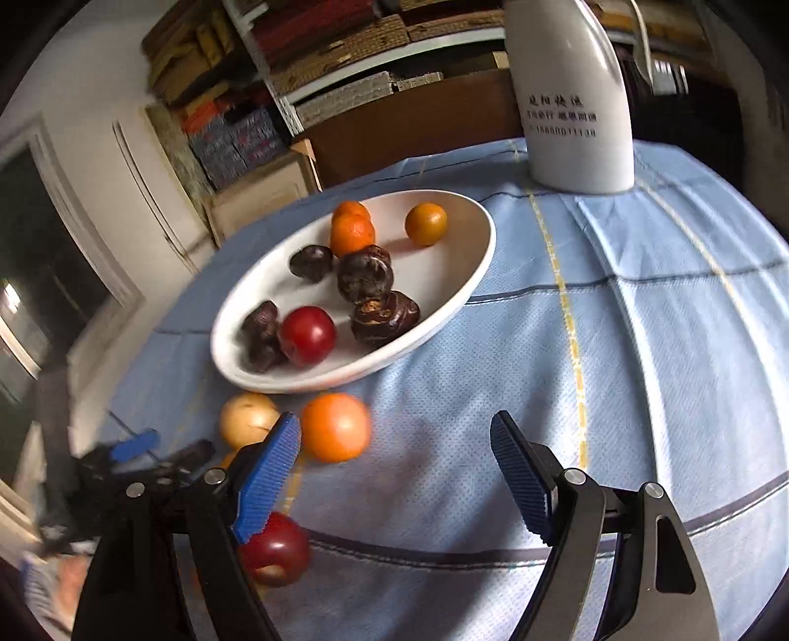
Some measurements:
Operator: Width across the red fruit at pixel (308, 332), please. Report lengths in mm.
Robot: 38 millimeters
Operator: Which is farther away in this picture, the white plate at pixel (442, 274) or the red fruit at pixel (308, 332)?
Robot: the white plate
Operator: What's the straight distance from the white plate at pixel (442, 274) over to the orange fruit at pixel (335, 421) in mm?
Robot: 140 millimeters
